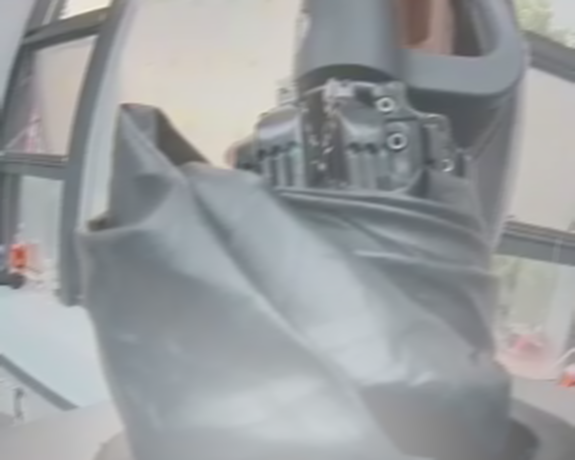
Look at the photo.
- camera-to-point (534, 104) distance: 89 centimeters
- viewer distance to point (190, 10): 119 centimeters
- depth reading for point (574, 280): 98 centimeters
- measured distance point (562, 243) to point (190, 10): 197 centimeters
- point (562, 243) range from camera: 79 centimeters
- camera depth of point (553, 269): 104 centimeters
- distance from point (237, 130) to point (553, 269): 166 centimeters
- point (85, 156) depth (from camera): 133 centimeters
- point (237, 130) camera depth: 116 centimeters
